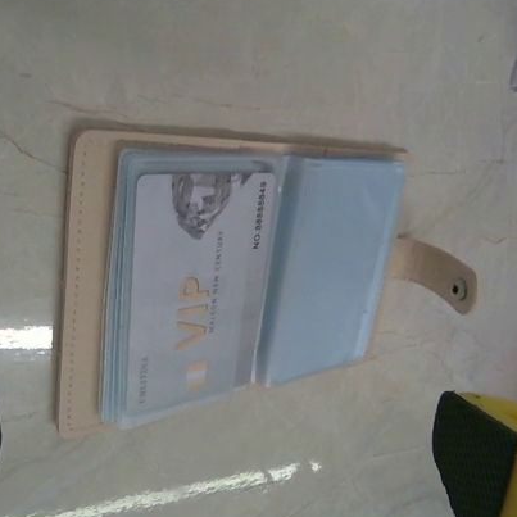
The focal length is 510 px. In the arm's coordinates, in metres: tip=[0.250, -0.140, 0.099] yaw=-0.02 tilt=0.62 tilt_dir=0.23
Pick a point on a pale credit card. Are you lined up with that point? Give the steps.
Pale credit card: pixel (194, 304)
Going straight down, the gripper lands at: (66, 277)
Offset right in the image ≈ 0.041 m
Offset up in the image ≈ -0.018 m
Image right, in the arm's axes = (cos(yaw), sin(yaw)) = (cos(-0.02), sin(-0.02)) = (1.000, -0.020)
Image up, in the arm's axes = (-sin(yaw), cos(yaw)) = (0.020, 1.000)
Move = offset right · image right + offset up · image up = 0.041 · (1.000, -0.020) + (-0.018) · (0.020, 1.000) = (0.041, -0.019) m
Goal = tip + move = (0.250, -0.140) + (0.041, -0.019) = (0.291, -0.159) m
Length of the move = √(0.041² + (-0.019)²) = 0.045 m
Lined up (within 0.02 m)? 0.045 ≥ 0.02, so no
